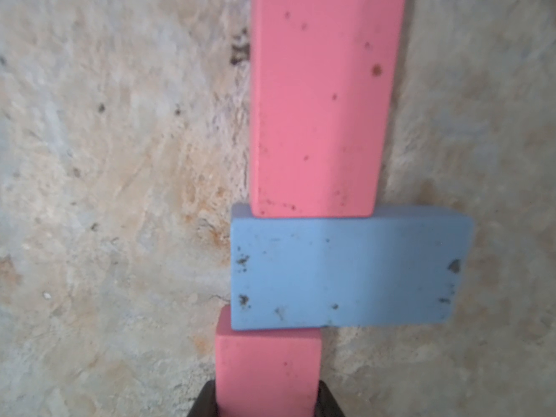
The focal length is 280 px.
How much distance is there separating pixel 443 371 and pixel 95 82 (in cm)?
14.1

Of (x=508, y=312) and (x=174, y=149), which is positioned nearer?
(x=174, y=149)

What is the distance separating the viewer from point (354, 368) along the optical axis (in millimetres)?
100

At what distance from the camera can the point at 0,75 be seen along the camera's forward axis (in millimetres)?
65

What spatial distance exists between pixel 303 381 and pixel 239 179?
2.15 inches

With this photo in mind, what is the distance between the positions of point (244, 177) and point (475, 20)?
2.71 inches

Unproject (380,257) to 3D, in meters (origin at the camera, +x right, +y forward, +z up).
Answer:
(0.025, 0.072, -0.012)

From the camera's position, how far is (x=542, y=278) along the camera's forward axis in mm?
101

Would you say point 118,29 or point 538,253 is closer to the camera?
point 118,29

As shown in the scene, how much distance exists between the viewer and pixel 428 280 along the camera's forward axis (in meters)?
0.07

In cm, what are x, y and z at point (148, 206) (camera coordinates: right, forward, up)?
(-3.6, 7.7, 0.0)

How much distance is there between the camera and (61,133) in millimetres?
70

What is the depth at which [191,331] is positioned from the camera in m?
0.09

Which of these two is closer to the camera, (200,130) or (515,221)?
(200,130)

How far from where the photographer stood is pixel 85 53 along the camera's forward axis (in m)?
0.07

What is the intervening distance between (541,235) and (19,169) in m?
0.15

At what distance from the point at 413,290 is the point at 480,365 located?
0.06 meters

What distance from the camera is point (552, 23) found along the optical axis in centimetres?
8.1

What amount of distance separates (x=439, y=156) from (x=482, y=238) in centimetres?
3.1

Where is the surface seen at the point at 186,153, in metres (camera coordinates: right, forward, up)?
(-0.024, 0.075, 0.013)

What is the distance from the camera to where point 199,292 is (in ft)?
0.28
